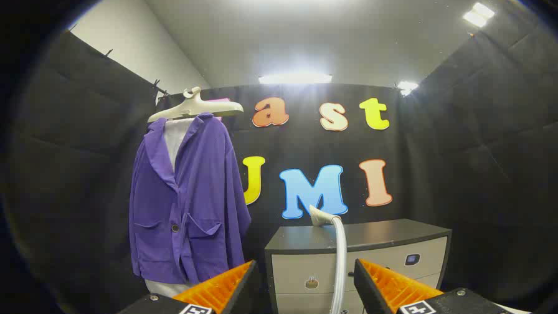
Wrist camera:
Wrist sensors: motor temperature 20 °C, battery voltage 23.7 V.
**Question:** Which lies at the greater depth: pixel [324, 202] or pixel [406, 238]? Tell me briefly.
**Answer:** Pixel [324, 202] is the farther one.

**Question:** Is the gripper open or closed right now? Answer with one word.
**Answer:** Open

**Question:** Determine the distance from the cabinet at [358, 237] to the purple jacket at [187, 199]. Tell me briefly.
**Answer:** Around 48.0 centimeters, point to point.

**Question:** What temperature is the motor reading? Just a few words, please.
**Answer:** 20 °C

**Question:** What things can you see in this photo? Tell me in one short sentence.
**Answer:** I can see a jacket on a hanger, colourful letters on a black wall, a cabinet with drawers, a pale curved tube and the orange-and-black gripper fingers.

**Question:** Check: the cabinet at [358, 237] nearer than 90 centimeters to camera?
**Answer:** Yes

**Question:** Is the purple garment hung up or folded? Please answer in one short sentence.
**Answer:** It is hung up on a hanger.

